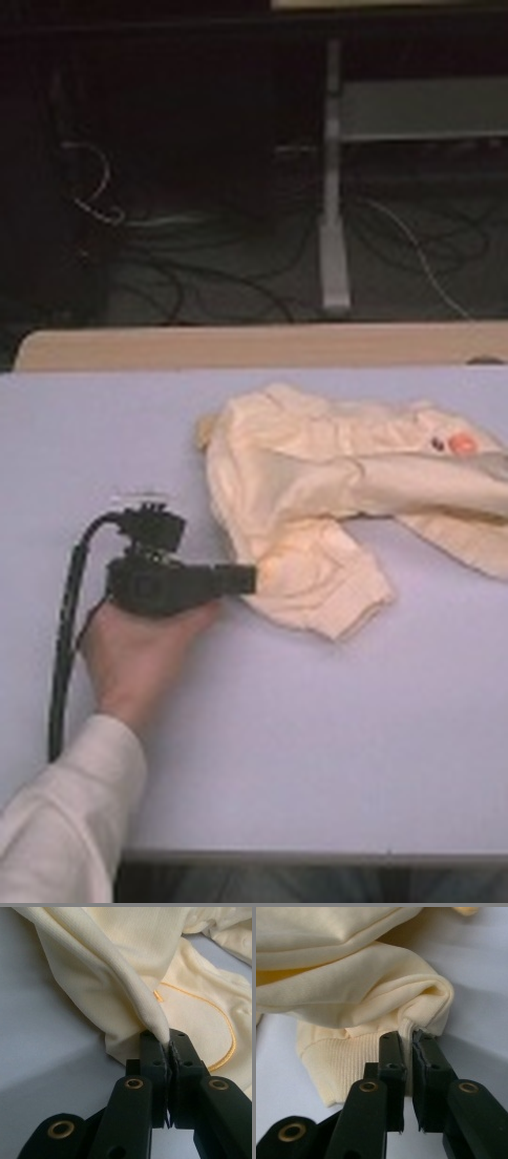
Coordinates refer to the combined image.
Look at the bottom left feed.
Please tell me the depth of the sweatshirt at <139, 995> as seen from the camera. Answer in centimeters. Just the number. 8.9
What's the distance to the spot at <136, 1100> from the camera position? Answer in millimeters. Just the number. 63
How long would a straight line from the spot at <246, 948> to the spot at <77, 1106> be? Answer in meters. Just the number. 0.224
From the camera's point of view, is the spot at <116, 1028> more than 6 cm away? Yes
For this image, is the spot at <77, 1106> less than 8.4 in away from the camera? Yes
